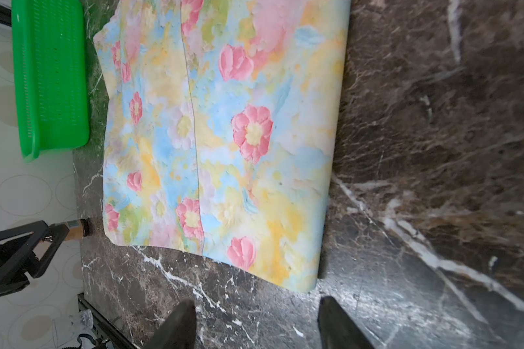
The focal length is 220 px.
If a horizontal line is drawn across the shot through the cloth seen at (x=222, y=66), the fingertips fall below it.
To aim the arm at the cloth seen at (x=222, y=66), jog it 29 mm left and 88 mm up.
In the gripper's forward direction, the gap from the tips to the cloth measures 152 mm.
